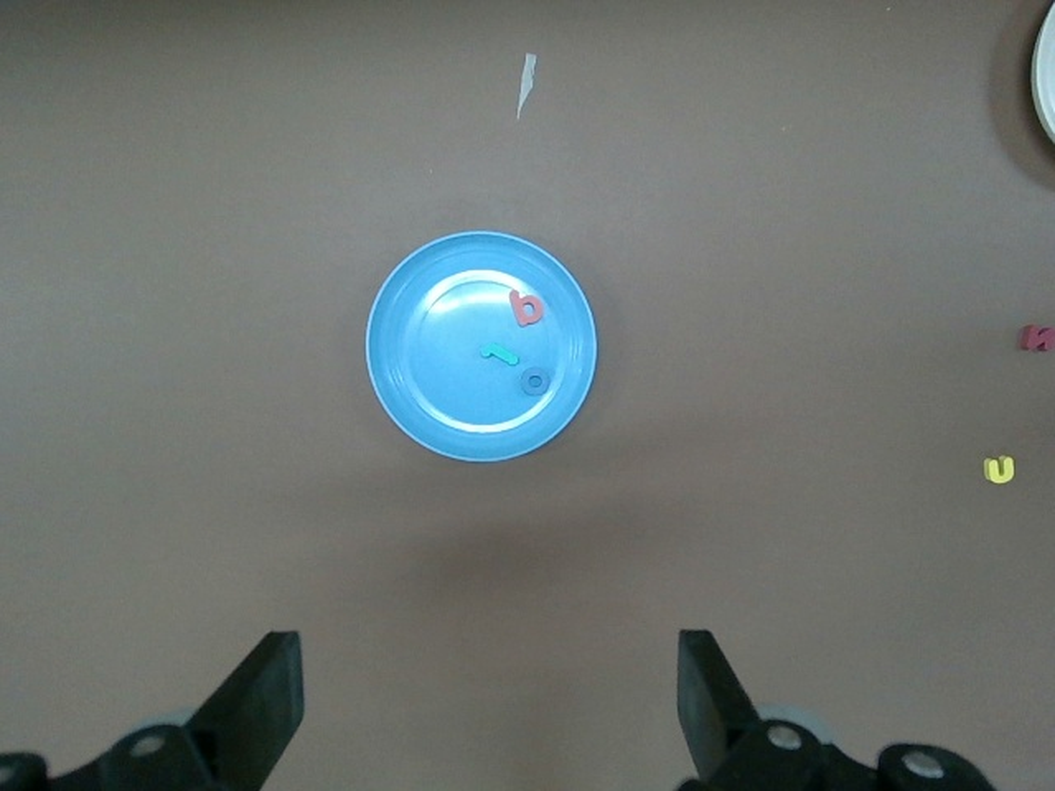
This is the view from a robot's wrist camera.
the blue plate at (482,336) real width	20 cm.
